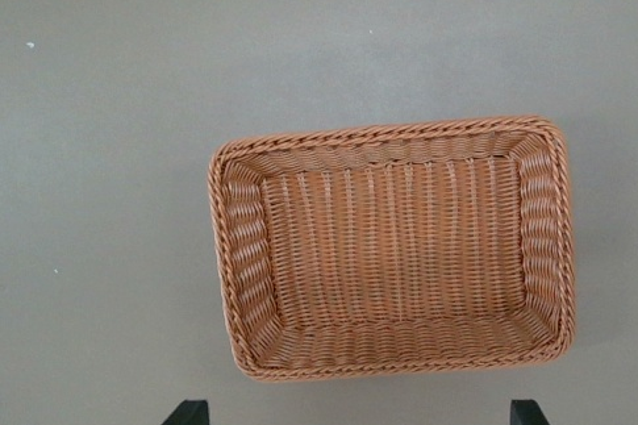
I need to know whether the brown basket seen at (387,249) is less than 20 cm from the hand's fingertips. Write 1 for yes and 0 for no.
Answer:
0
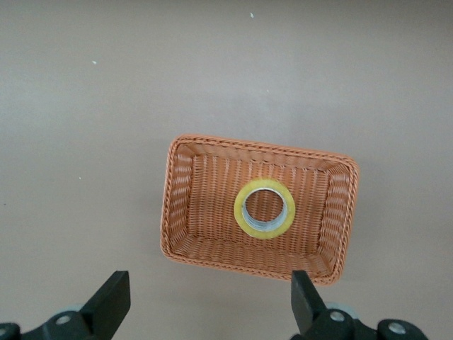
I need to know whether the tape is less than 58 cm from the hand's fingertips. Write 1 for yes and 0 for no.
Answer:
1
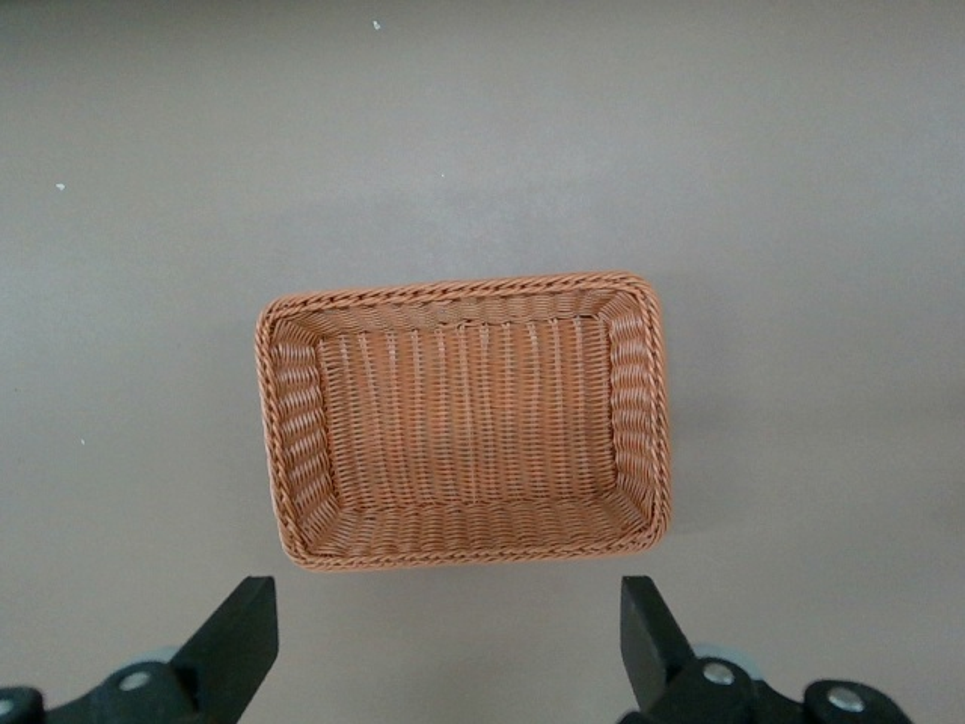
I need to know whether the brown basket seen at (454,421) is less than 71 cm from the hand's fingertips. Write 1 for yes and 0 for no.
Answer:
1
